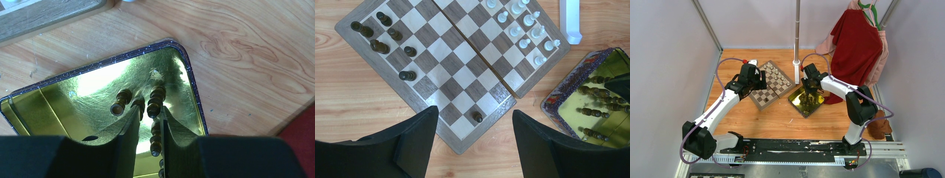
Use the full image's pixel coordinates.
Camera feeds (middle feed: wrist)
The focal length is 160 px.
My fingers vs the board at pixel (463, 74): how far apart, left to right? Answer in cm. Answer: 2.1 cm to the left, approximately.
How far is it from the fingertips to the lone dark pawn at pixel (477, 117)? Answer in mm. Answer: I estimate 113 mm.
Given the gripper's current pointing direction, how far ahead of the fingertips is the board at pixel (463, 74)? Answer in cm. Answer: I'd say 11.6 cm.
